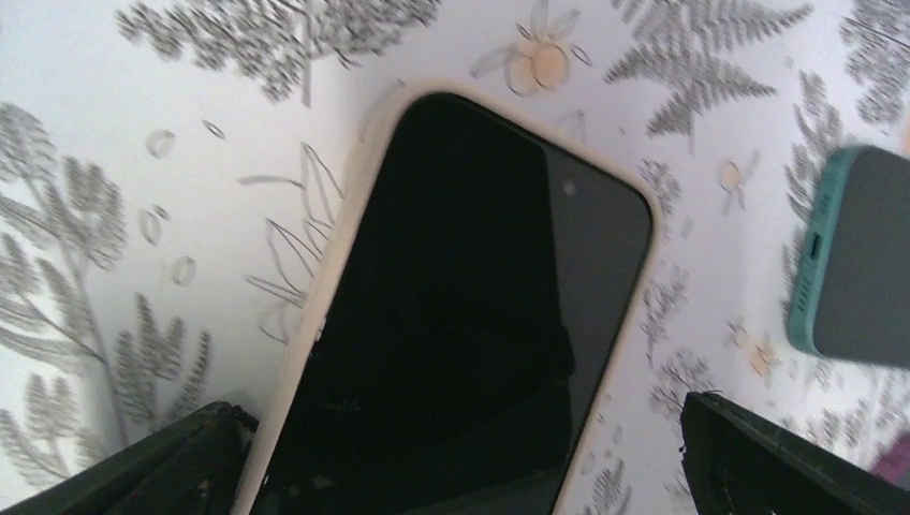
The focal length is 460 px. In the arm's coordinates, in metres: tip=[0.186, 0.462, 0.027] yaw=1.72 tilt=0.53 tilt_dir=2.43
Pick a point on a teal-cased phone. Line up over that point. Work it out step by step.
Teal-cased phone: at (859, 258)
Spot straight below the gripper: (444, 402)
Gap right in the image ≈ 0.144 m
Gap up in the image ≈ 0.027 m
Image right, in the arm's axes = (cos(yaw), sin(yaw)) = (cos(1.72), sin(1.72)) = (-0.149, 0.989)
Image up, in the arm's axes = (-sin(yaw), cos(yaw)) = (-0.989, -0.149)
Move = gap right × image right + gap up × image up = 0.144 × (-0.149, 0.989) + 0.027 × (-0.989, -0.149) = (-0.048, 0.138) m
New position = tip + move = (0.186, 0.462) + (-0.048, 0.138) = (0.138, 0.600) m
Length of the move = √((-0.048)² + 0.138²) = 0.146 m
Already lined up (within 0.02 m)? 0.146 ≥ 0.02, so no
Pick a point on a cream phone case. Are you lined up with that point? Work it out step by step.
Cream phone case: at (461, 290)
Spot straight below the gripper: (444, 402)
Gap right in the image ≈ 0.004 m
Gap up in the image ≈ 0.027 m
Image right, in the arm's axes = (cos(yaw), sin(yaw)) = (cos(1.72), sin(1.72)) = (-0.149, 0.989)
Image up, in the arm's axes = (-sin(yaw), cos(yaw)) = (-0.989, -0.149)
Move = gap right × image right + gap up × image up = 0.004 × (-0.149, 0.989) + 0.027 × (-0.989, -0.149) = (-0.027, 0.000) m
New position = tip + move = (0.186, 0.462) + (-0.027, 0.000) = (0.159, 0.462) m
Length of the move = √((-0.027)² + 0.000²) = 0.027 m
Lined up (within 0.02 m)? 0.027 ≥ 0.02, so no
